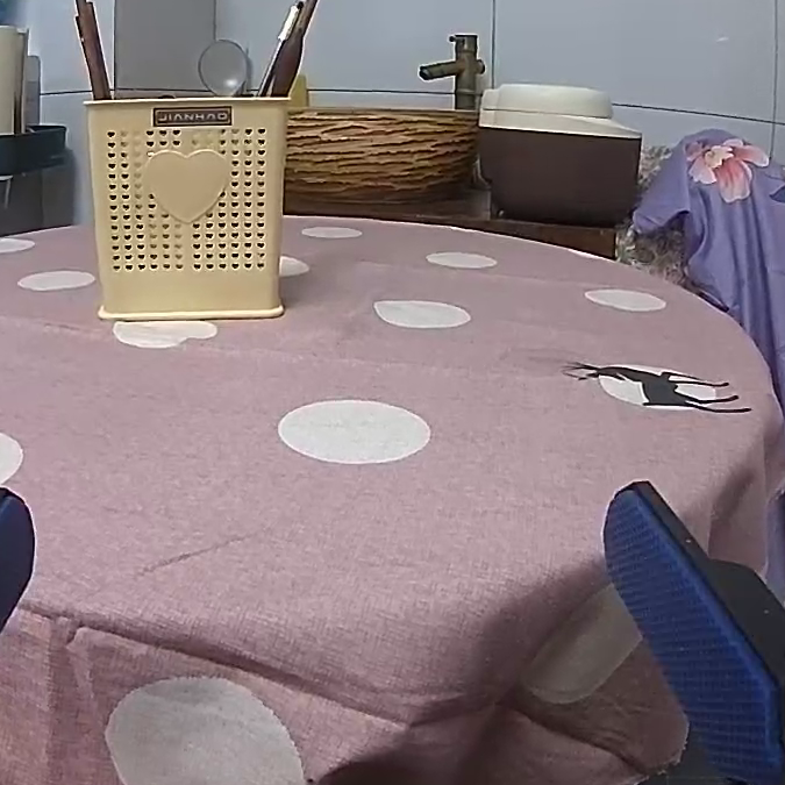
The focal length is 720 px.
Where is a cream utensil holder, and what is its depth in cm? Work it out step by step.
Pixel: (184, 175)
Endpoints: (93, 209), (281, 208)
Span in the image = sqrt((281 - 93)^2 + (209 - 208)^2) = 188 px
Real span: about 13.0 cm
Distance = focal length * real span / span in the image = 720 * 13.0 / 188 = 49.8 cm
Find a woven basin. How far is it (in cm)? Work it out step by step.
Pixel: (339, 154)
Endpoints: (381, 109), (381, 201)
Span in the image = 201 - 109 = 92 px
Real span: about 13.6 cm
Distance = focal length * real span / span in the image = 720 * 13.6 / 92 = 106.4 cm
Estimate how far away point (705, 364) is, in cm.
41.2
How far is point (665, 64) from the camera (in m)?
1.241
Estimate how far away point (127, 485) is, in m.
0.277
